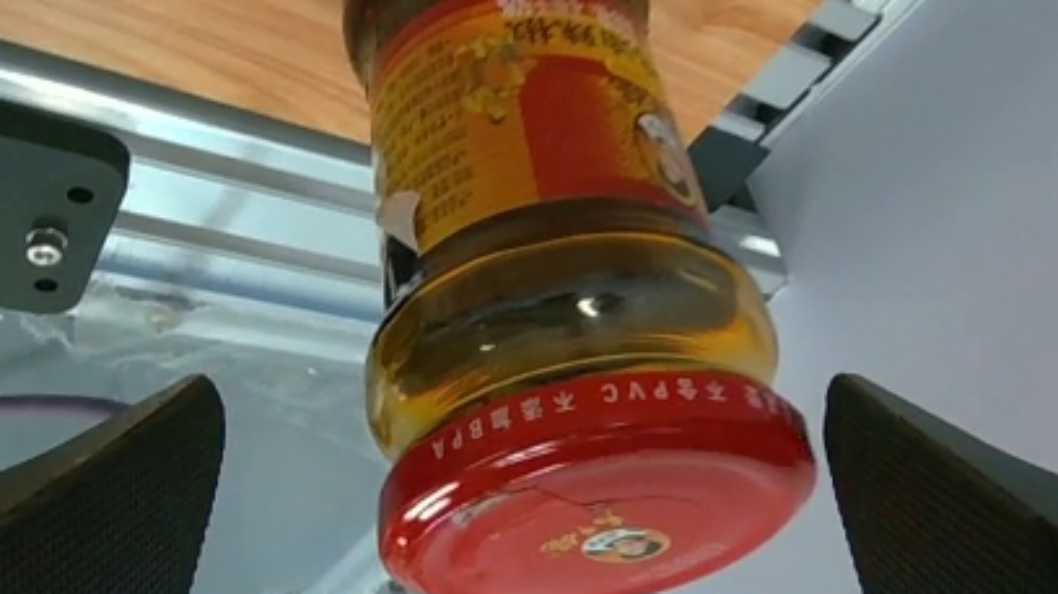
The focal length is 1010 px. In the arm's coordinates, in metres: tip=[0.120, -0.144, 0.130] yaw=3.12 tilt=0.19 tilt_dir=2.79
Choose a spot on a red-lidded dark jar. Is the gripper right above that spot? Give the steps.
Red-lidded dark jar: at (589, 442)
Spot straight below the gripper: (523, 381)
Gap right in the picture ≈ 0.006 m
Gap up in the picture ≈ 0.012 m, ignoring height (the point only appears below the landing spot because of the viewpoint)
Picture right, in the arm's axes = (cos(yaw), sin(yaw)) = (cos(3.12), sin(3.12)) = (-1.000, 0.022)
Picture up, in the arm's axes = (-sin(yaw), cos(yaw)) = (-0.022, -1.000)
Move = gap right × picture right + gap up × picture up = 0.006 × (-1.000, 0.022) + 0.012 × (-0.022, -1.000) = (-0.006, -0.012) m
New position = tip + move = (0.120, -0.144) + (-0.006, -0.012) = (0.114, -0.156) m
Distance to move = √((-0.006)² + (-0.012)²) = 0.013 m
Lined up (within 0.02 m)? 0.013 < 0.02, so yes
